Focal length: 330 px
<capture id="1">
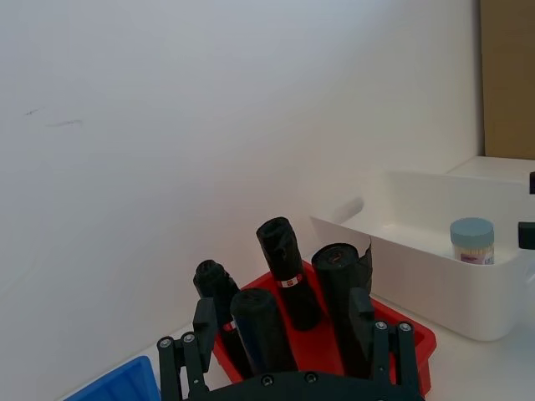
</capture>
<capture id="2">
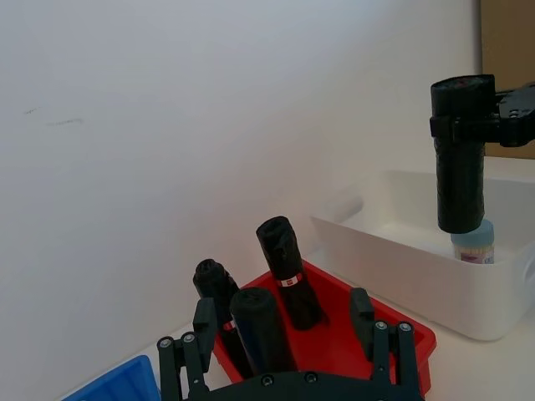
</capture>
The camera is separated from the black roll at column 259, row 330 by 275 millimeters.
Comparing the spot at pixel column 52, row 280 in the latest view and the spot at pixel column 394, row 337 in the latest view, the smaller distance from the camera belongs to the spot at pixel column 394, row 337 in the latest view.
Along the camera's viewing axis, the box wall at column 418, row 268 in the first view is 373 millimeters out.
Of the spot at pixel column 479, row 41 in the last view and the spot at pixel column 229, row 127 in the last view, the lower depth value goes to the spot at pixel column 229, row 127 in the last view.
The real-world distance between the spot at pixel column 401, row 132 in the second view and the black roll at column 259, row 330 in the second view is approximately 570 millimeters.
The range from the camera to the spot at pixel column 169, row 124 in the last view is 473 millimeters.
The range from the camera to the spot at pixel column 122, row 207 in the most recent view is 461 millimeters.
